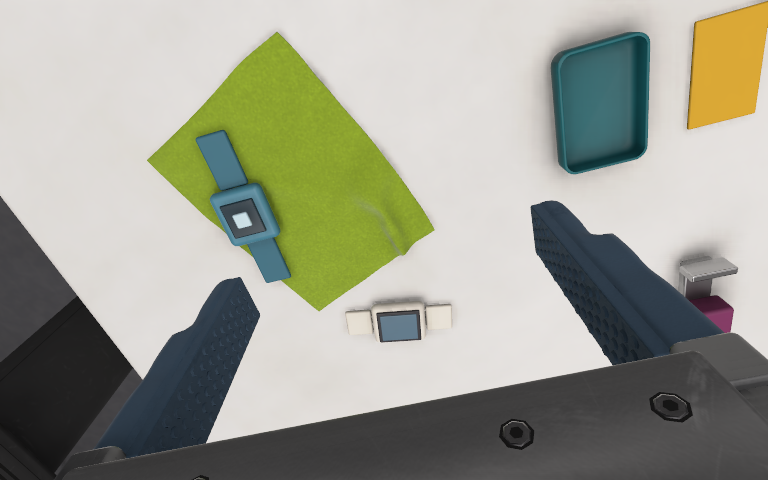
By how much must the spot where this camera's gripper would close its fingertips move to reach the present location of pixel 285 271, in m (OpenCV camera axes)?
(-0.099, 0.022, 0.249)

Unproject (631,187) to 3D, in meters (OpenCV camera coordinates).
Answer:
(0.224, -0.047, 0.364)

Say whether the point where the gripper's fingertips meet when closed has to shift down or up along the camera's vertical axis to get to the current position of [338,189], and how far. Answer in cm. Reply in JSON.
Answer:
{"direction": "up", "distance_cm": 5.5}

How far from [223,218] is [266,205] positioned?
0.04 m

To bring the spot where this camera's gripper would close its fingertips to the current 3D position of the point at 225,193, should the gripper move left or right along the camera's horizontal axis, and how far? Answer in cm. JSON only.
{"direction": "left", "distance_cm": 14.2}

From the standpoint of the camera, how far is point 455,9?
30.1cm

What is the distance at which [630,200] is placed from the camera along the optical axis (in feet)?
1.22

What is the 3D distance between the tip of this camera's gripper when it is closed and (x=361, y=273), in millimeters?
258

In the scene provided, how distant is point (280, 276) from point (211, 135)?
0.15m

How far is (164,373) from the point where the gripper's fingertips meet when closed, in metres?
0.08

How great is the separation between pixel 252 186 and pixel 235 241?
0.06m

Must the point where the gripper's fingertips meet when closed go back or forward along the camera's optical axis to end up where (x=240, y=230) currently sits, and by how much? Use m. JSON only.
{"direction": "forward", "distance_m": 0.216}

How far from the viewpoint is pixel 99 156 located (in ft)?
1.17

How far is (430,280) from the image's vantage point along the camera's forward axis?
41.4cm

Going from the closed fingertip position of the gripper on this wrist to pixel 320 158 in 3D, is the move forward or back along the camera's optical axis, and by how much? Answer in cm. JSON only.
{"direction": "forward", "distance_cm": 20.0}

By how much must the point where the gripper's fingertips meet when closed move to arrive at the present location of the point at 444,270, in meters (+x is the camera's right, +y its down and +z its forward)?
(0.061, 0.022, 0.254)

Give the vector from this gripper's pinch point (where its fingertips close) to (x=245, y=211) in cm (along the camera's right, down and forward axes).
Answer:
(-12.5, -3.5, 20.7)

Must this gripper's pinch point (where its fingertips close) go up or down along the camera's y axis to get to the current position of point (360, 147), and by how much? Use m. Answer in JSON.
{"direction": "up", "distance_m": 0.089}

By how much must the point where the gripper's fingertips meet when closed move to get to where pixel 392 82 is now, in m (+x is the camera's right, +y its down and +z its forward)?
(0.006, -0.136, 0.171)

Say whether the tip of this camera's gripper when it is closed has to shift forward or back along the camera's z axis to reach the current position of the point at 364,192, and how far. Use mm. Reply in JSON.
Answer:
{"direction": "forward", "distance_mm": 206}
